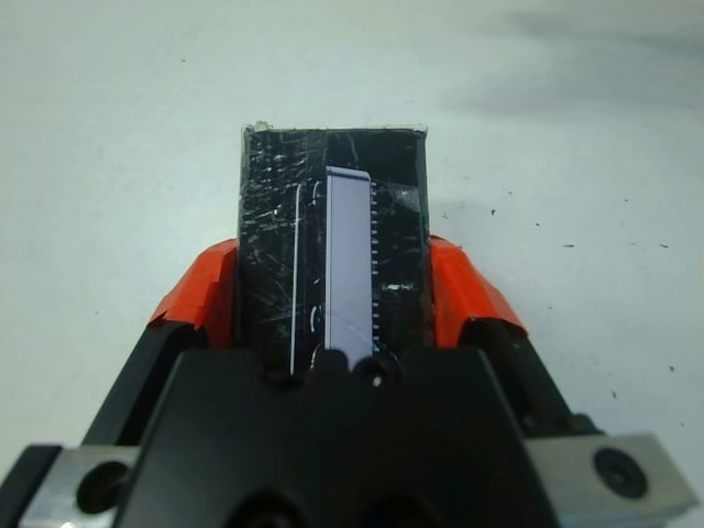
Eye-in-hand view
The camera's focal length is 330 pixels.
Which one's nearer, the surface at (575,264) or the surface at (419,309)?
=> the surface at (419,309)
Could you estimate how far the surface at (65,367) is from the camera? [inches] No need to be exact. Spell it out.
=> five inches
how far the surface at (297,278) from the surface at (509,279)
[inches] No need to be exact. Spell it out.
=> three inches
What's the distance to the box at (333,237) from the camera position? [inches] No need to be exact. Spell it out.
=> four inches
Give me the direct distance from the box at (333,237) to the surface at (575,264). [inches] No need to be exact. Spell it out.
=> three inches
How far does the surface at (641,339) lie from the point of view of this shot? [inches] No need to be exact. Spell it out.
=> four inches
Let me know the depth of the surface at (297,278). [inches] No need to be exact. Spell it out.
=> four inches
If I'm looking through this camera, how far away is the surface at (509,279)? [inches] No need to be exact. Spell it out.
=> five inches
